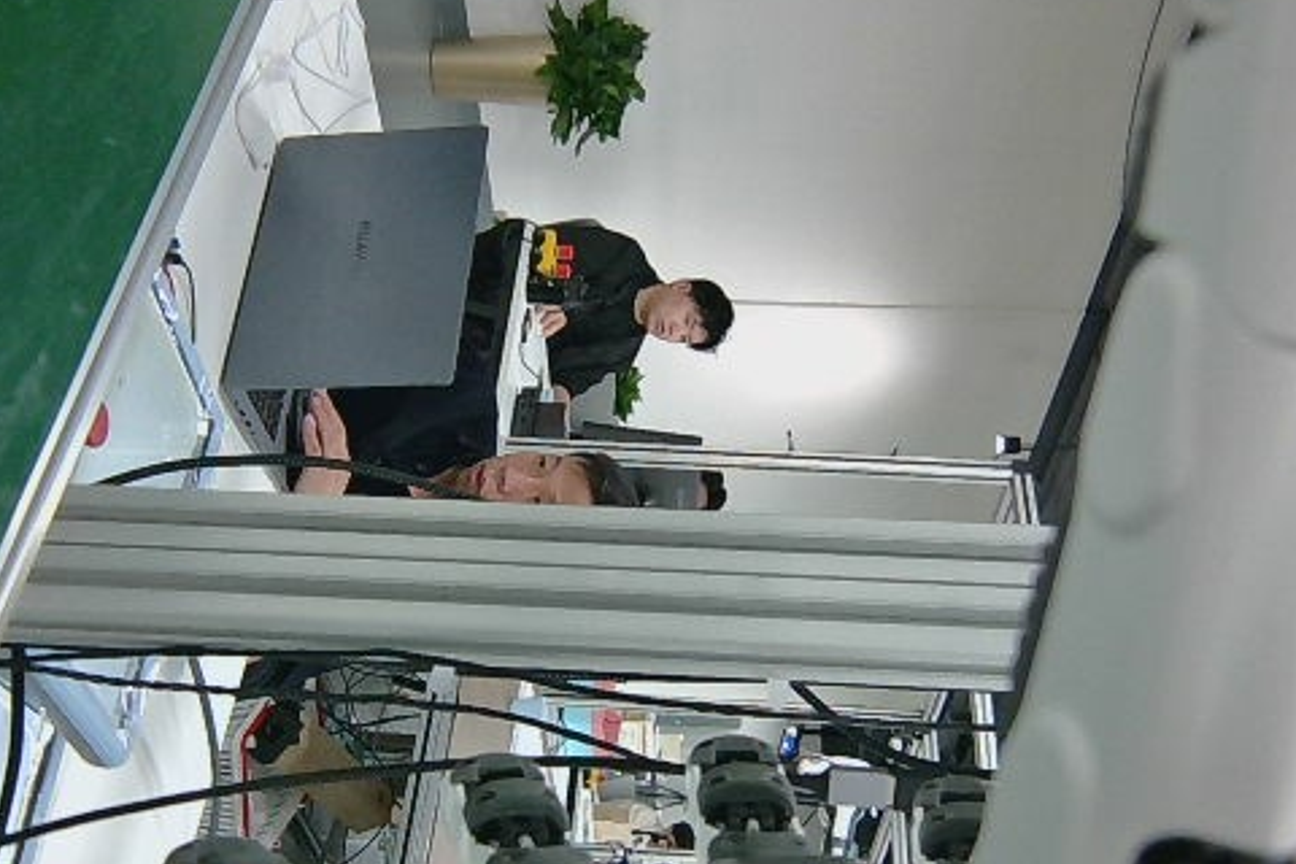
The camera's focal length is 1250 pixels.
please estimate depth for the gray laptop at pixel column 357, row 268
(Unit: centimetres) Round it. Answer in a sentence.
Looking through the camera, the gray laptop at pixel column 357, row 268 is about 120 cm away.
